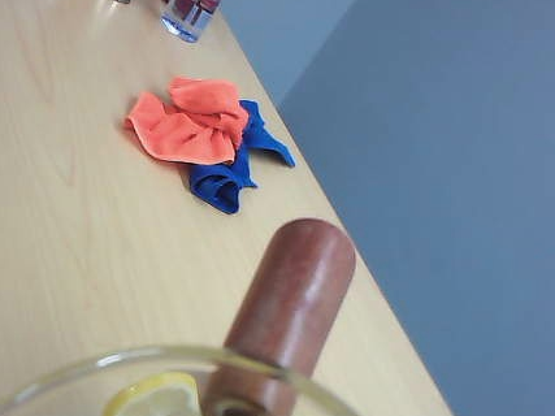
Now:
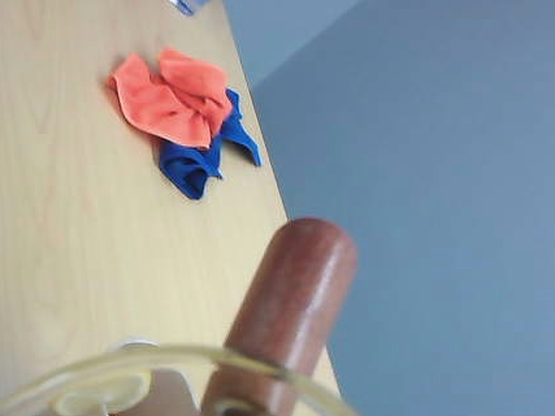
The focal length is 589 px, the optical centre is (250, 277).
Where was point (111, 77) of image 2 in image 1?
[126, 118]
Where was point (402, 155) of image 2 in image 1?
[449, 119]
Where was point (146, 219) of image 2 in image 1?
[187, 242]
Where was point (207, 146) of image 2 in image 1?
[232, 159]
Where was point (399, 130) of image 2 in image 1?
[440, 95]
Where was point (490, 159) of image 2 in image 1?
[543, 97]
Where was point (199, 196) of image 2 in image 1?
[236, 209]
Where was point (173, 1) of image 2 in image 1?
[175, 33]
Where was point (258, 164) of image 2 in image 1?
[291, 165]
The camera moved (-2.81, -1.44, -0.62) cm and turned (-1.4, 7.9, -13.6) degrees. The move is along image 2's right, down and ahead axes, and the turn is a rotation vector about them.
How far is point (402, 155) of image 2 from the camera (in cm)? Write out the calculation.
Match in image 1: (449, 119)
Lens distortion: small
Without the rotation = (449, 119) rotated by (1.4, -7.9, 13.6) degrees = (395, 150)
Parallax in x = 395 - 402 = -7 px, too small to triangulate
Depth: about 196.9 cm
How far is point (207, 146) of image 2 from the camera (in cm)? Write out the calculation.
Match in image 1: (232, 159)
Lens distortion: small
Without the rotation = (232, 159) rotated by (1.4, -7.9, 13.6) degrees = (181, 132)
Parallax in x = 181 - 207 = -26 px
Pixels from centre = 181 - 250 = -69 px
Depth = (focal length * move right - pixels from centre * move ahead) / parallax = (589 * (-2.81) - (-69) * (-0.62)) / (-26) = (-1655.09 - 42.78) / (-26) = -1697.87 / (-26) = 65.3 cm
